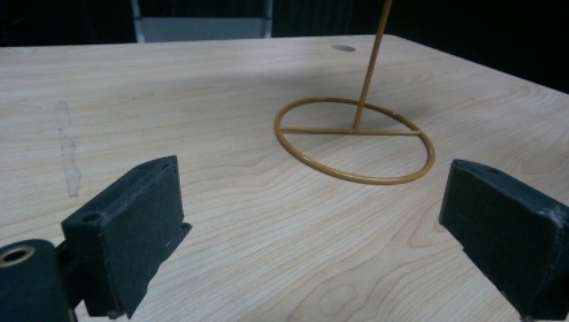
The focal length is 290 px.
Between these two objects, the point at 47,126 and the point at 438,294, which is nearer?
the point at 438,294

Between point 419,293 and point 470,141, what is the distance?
8.78 inches

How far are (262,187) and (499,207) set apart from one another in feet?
0.531

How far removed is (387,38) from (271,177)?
64.5cm

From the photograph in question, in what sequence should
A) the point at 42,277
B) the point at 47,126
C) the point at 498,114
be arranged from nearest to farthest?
the point at 42,277, the point at 47,126, the point at 498,114

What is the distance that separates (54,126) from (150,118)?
7.7 centimetres

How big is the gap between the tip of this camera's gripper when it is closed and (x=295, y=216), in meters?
0.087

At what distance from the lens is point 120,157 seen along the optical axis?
0.225 metres

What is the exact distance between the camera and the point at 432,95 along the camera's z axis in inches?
16.52

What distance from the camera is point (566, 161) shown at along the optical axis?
302 millimetres

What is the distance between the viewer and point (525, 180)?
0.265m

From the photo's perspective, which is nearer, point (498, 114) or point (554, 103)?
point (498, 114)

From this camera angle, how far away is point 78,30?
135.2 cm

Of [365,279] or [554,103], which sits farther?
[554,103]

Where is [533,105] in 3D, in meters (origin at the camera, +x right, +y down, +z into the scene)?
(0.379, -0.085, 0.440)

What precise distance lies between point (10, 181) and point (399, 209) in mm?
268

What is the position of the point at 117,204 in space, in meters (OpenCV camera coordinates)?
(-0.036, 0.009, 0.062)

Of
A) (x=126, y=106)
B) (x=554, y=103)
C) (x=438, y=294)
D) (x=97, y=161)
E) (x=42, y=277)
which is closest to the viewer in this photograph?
(x=42, y=277)

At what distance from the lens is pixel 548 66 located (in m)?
1.035

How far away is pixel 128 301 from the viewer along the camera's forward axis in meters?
0.064

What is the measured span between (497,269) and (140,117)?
289mm

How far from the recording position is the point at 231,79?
14.93 inches

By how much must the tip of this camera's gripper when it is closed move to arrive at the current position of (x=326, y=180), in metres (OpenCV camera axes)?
(0.024, 0.008, 0.118)

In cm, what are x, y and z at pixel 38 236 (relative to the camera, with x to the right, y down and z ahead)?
(-13.7, 4.2, 16.1)

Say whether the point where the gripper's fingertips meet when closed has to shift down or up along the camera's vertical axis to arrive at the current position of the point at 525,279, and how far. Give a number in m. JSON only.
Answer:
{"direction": "down", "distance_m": 0.018}

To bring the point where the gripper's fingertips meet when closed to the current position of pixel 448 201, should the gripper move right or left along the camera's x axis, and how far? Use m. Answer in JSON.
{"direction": "right", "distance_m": 0.037}

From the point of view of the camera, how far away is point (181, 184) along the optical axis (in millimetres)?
209
